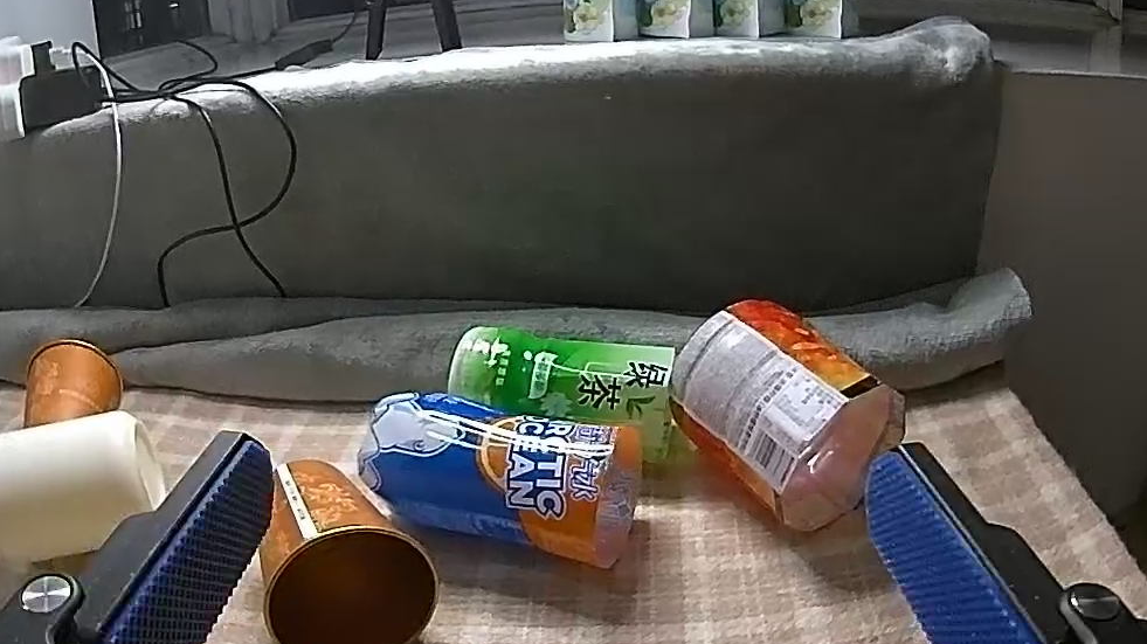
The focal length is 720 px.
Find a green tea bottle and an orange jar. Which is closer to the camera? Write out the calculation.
Green tea bottle: pixel (573, 385), depth ≈ 36.0 cm
Orange jar: pixel (783, 414), depth ≈ 29.3 cm
Depths: 29.3 < 36.0
Answer: orange jar
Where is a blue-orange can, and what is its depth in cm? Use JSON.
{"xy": [503, 478], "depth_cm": 29.5}
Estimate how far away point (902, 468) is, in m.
0.098
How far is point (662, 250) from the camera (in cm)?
45.2
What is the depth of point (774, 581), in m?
0.285
